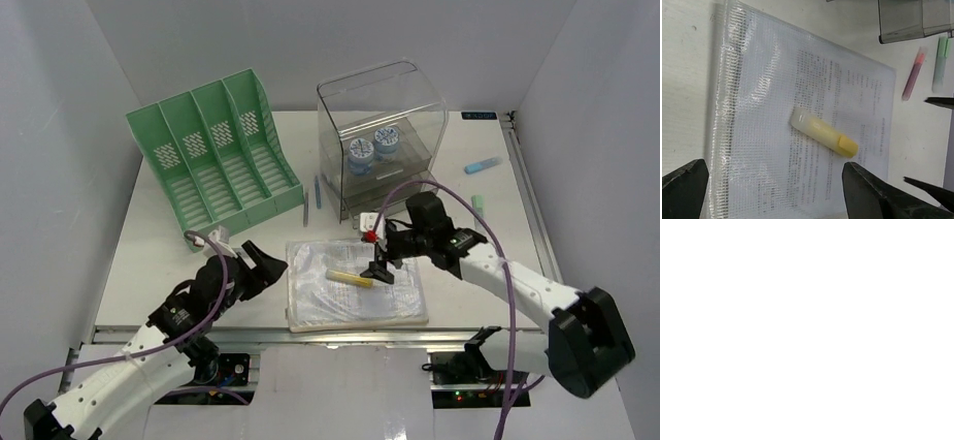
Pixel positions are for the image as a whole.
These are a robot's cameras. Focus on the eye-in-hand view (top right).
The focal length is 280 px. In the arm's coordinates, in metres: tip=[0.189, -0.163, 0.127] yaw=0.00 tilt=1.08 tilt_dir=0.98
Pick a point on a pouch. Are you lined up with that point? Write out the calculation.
Pouch: at (768, 83)
Going straight down, the gripper lands at: (679, 151)
Offset right in the image ≈ 0.090 m
Offset up in the image ≈ 0.061 m
Image right, in the arm's axes = (cos(yaw), sin(yaw)) = (cos(0.00), sin(0.00)) = (1.000, 0.000)
Image up, in the arm's axes = (-sin(yaw), cos(yaw)) = (0.000, 1.000)
Move = offset right * image right + offset up * image up = 0.090 * (1.000, 0.000) + 0.061 * (0.000, 1.000) = (0.090, 0.061) m
Target = tip + move = (0.189, -0.163) + (0.090, 0.061) = (0.279, -0.102) m
Distance to move = sqrt(0.090^2 + 0.061^2) = 0.109 m
Lined up (within 0.02 m)? 0.109 >= 0.02, so no
